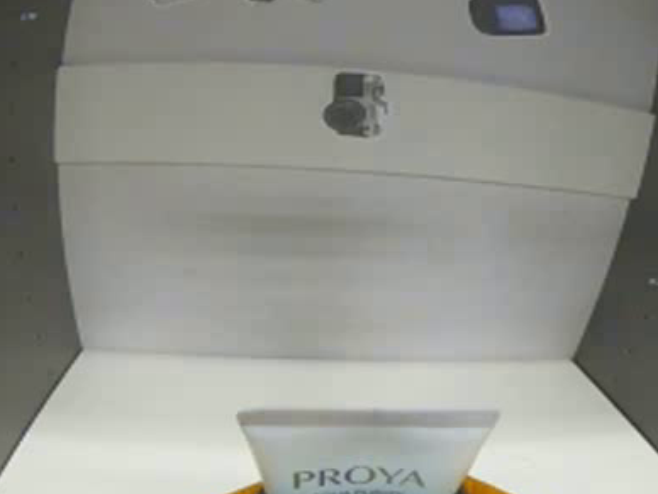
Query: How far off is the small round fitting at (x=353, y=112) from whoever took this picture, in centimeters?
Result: 34.7 centimeters
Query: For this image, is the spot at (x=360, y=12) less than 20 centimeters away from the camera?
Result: no
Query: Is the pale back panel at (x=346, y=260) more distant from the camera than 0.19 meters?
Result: yes
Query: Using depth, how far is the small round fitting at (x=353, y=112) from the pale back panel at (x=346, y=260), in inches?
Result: 4.5 inches
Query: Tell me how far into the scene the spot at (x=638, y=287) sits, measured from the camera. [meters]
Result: 0.342 meters
